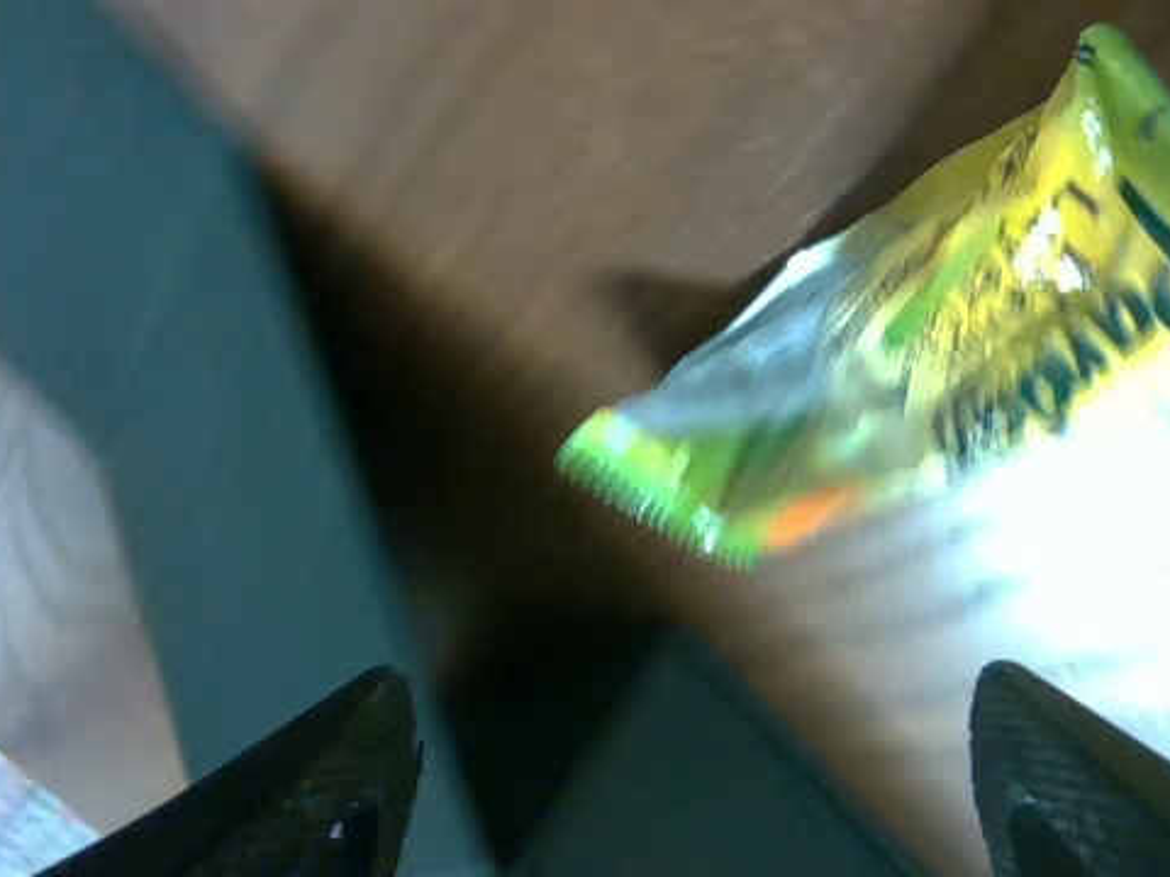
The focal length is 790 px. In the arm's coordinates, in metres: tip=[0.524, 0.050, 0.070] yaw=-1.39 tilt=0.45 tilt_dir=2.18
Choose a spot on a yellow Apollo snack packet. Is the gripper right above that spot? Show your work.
Yellow Apollo snack packet: at (1083, 276)
Where the gripper would land: (802, 492)
Error right in the image: about 0.032 m
Error up in the image: about 0.046 m
Image right, in the arm's axes = (cos(yaw), sin(yaw)) = (cos(-1.39), sin(-1.39)) = (0.180, -0.984)
Image up, in the arm's axes = (-sin(yaw), cos(yaw)) = (0.984, 0.180)
Move = error right * image right + error up * image up = 0.032 * (0.180, -0.984) + 0.046 * (0.984, 0.180) = (0.051, -0.023) m
Goal = tip + move = (0.524, 0.050) + (0.051, -0.023) = (0.575, 0.027) m
Length of the move = sqrt(0.051^2 + (-0.023)^2) = 0.056 m
Lined up (within 0.02 m)? 0.056 >= 0.02, so no
